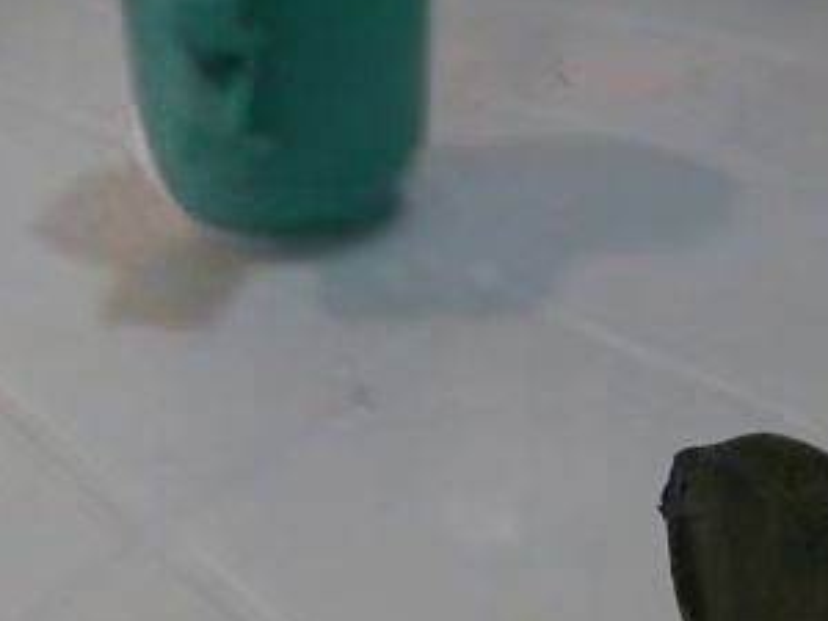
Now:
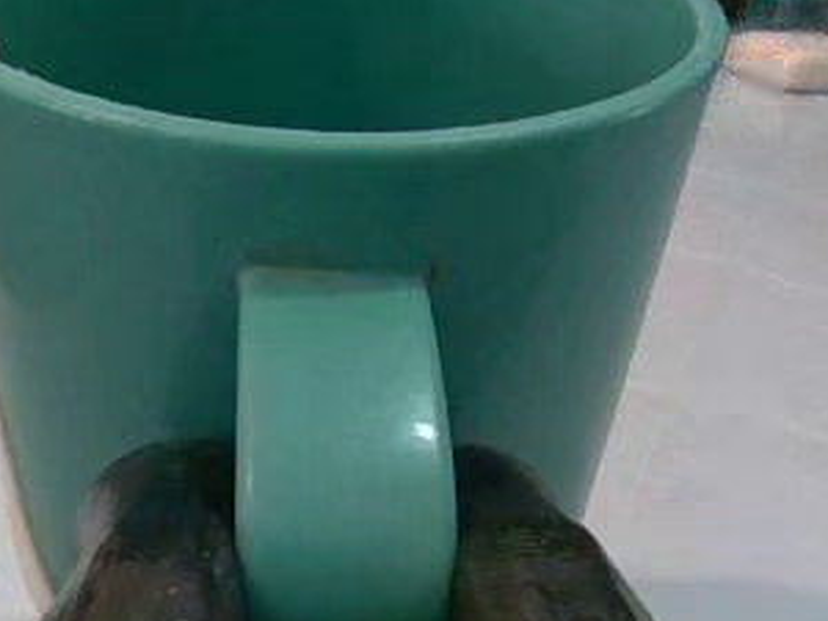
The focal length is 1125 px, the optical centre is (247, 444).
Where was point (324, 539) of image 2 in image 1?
out of view
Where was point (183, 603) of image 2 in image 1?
on the gripper
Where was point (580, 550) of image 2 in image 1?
on the gripper
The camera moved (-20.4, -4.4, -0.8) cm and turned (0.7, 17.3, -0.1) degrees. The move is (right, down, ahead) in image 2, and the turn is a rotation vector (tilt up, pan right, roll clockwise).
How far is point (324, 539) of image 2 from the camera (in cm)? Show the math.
In image 1: out of view, so can't triangulate
Depth ≈ 7.2 cm
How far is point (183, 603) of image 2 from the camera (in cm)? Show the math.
In image 1: it moves with the camera, so can't triangulate
Depth ≈ 6.7 cm
